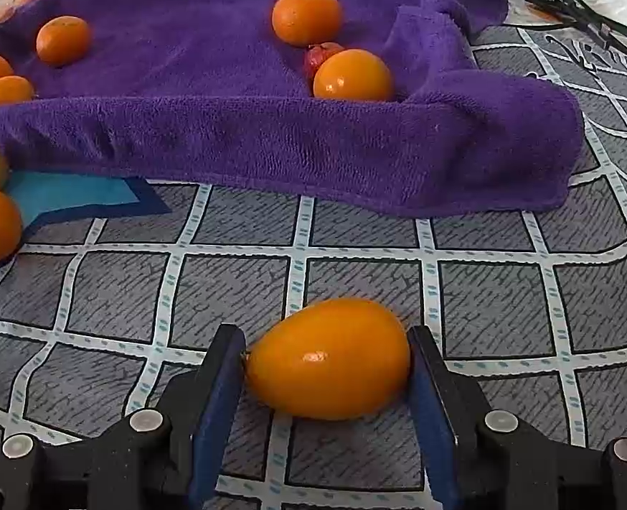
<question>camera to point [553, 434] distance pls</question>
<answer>106 mm</answer>
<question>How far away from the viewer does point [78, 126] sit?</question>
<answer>166 mm</answer>
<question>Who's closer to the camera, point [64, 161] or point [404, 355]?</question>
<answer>Point [404, 355]</answer>
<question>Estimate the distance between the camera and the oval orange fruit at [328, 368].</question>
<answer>100 mm</answer>
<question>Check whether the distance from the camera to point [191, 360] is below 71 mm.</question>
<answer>No</answer>
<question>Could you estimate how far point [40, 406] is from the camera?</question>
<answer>117 mm</answer>
